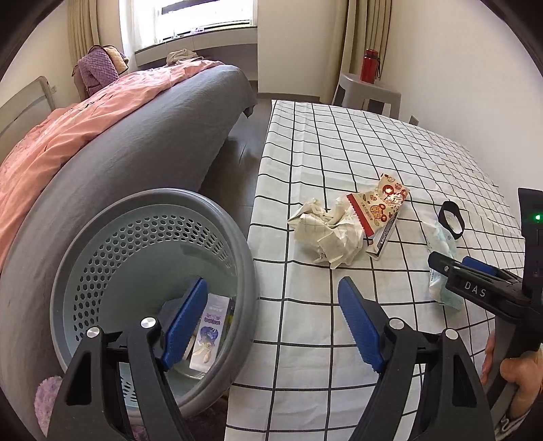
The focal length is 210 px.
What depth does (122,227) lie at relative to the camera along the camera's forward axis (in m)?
0.243

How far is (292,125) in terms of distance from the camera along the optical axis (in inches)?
14.52

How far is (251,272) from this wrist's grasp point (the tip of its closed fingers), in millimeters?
44

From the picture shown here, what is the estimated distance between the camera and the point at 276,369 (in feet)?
0.452

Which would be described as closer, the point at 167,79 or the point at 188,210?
the point at 188,210

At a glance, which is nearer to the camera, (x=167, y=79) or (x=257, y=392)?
(x=257, y=392)

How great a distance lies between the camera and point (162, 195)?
23.4cm

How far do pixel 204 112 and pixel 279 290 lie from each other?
24.73 inches

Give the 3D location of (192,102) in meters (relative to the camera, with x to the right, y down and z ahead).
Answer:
(-0.239, -0.388, 0.509)

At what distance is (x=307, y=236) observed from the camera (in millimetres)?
176

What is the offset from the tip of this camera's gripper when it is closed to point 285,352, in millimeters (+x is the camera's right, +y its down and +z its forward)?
(11, 62, 17)

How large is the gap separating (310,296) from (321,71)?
195.7cm

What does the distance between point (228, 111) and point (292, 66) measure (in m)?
1.196

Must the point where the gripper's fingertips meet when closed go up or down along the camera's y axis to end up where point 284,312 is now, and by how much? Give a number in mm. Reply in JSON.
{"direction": "down", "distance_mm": 35}

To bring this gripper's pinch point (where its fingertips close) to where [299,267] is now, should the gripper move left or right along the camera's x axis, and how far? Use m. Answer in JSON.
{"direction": "right", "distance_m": 0.026}

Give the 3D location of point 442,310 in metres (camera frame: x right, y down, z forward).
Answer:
(0.192, 0.089, 0.164)

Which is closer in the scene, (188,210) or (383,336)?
(383,336)

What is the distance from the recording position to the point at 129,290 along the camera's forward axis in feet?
0.924

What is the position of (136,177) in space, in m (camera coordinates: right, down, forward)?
(-0.269, -0.106, 0.342)

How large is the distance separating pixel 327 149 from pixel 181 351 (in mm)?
348

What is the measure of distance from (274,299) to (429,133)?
2.198 feet

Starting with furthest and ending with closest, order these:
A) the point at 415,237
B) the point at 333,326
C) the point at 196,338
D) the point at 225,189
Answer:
1. the point at 225,189
2. the point at 196,338
3. the point at 415,237
4. the point at 333,326

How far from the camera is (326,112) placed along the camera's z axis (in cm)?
44.7

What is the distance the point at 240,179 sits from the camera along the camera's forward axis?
1.007 m

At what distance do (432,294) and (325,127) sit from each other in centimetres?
37.2

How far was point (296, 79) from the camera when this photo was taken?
4.974ft

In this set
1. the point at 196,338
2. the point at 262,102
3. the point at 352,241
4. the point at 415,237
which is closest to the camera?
the point at 352,241
